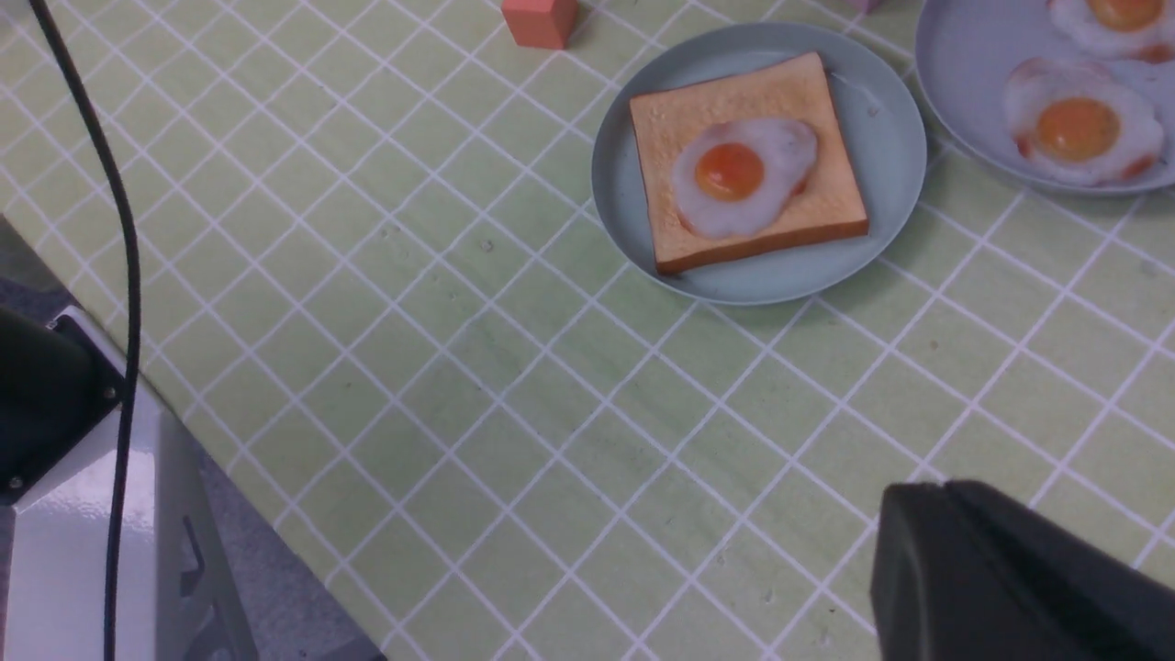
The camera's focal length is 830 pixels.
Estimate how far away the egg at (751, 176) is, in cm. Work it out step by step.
Real span ≈ 7.8 cm
Edge pixels: (672, 185), (811, 170)
Apparent span = √((811 − 672)² + (185 − 170)²) = 140 px
Distance = focal length × real span / apparent span = 830 × 7.8 / 140 = 46.2 cm
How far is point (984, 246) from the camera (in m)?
0.450
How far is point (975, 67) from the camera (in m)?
0.490
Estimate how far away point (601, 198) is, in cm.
49.4
